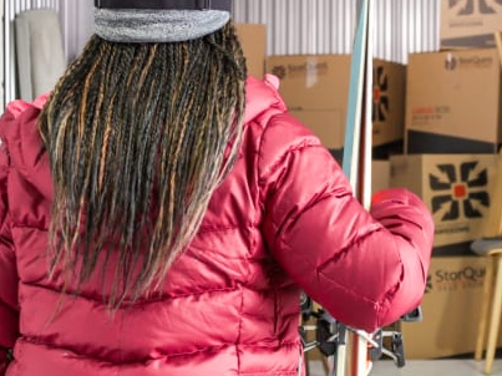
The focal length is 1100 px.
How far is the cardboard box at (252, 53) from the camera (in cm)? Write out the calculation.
Opposite edges: (250, 22), (258, 79)
True span ≈ 24.2 cm
Span in the image = √((258 - 250)² + (79 - 22)²) = 58 px
Distance = focal length × true span / span in the image = 1100 × 24.2 / 58 = 459.0 cm
